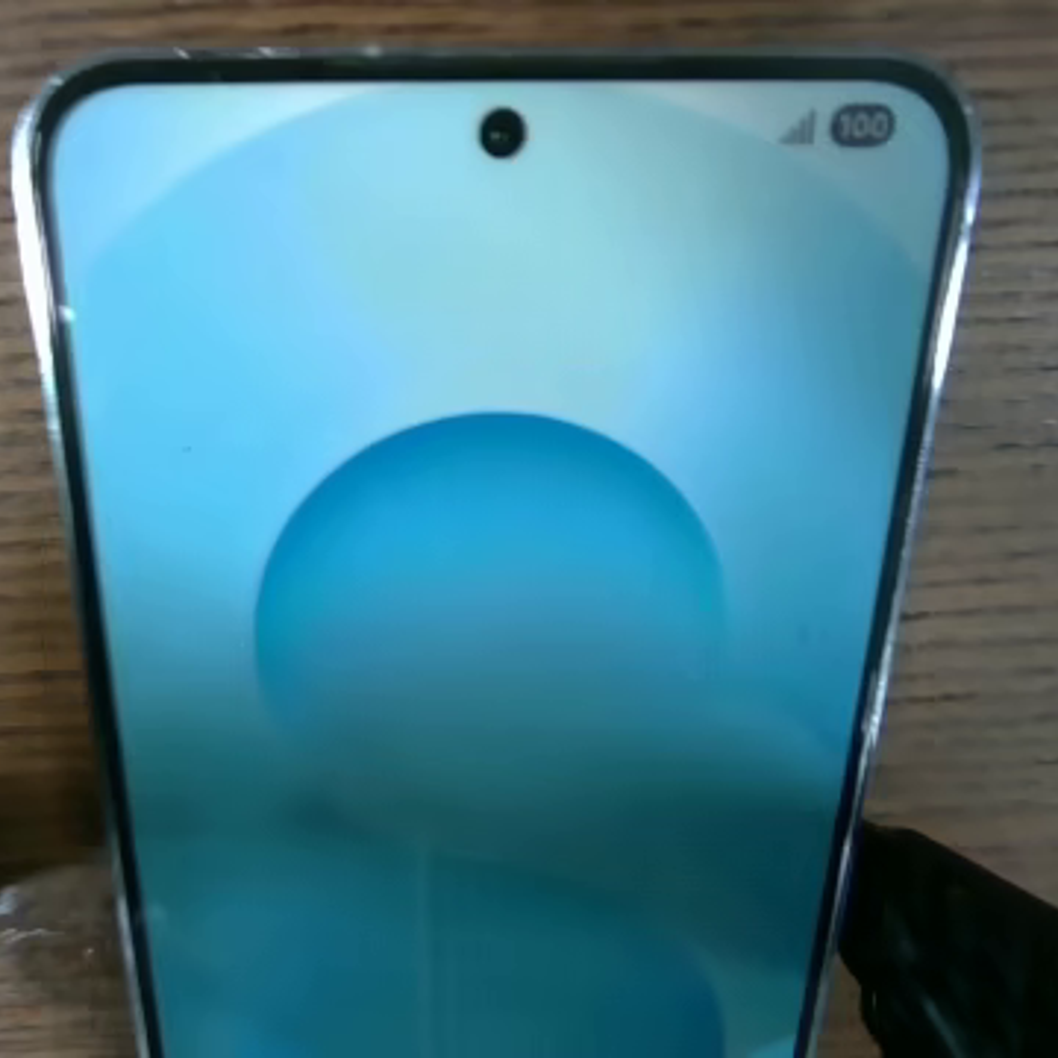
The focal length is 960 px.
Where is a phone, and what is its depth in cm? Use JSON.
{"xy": [492, 312], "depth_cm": 7.2}
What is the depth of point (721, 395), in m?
0.07
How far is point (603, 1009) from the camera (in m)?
0.10
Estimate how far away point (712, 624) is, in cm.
8.1
